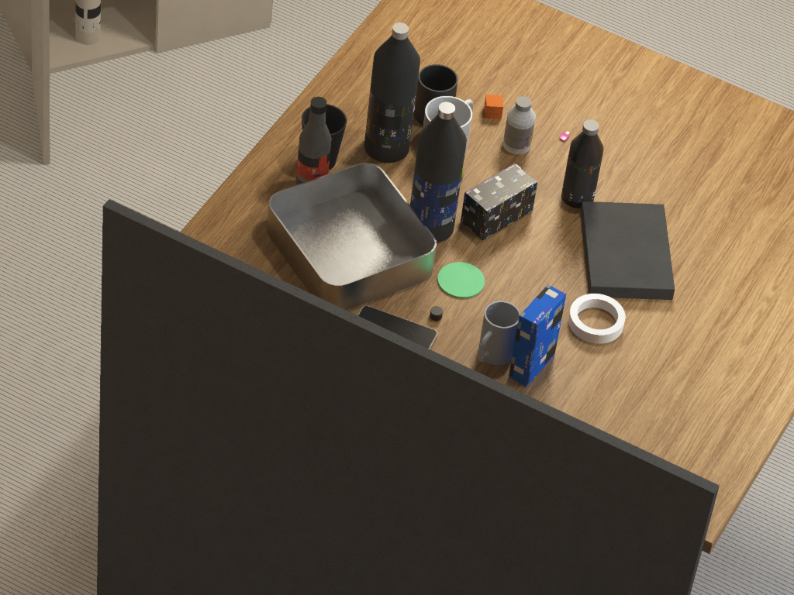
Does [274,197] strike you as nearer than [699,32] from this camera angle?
Yes

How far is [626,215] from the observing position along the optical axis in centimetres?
549.2

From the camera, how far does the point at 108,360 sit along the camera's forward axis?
533.2cm

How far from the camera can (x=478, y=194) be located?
5426 millimetres

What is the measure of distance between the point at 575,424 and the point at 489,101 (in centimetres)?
106.0

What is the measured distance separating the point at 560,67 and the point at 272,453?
1071 millimetres

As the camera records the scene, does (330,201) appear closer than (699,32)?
Yes

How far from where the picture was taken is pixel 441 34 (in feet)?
19.141

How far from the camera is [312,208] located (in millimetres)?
5472

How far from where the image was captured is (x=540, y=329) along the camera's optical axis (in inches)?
201.60

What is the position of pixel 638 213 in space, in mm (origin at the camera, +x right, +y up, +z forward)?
(459, 160, 5499)

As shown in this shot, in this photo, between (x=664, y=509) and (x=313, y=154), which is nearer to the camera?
(x=664, y=509)

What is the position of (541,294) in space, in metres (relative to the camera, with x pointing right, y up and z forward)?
(0.257, 0.006, 5.149)

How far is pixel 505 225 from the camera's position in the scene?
5.481 m

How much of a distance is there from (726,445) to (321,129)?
3.118ft

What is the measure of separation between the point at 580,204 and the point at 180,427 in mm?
877

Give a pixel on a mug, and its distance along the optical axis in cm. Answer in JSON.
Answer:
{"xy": [498, 333], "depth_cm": 518.6}

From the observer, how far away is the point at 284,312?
16.341 feet

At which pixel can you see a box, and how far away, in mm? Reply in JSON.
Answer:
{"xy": [626, 250], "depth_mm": 5430}
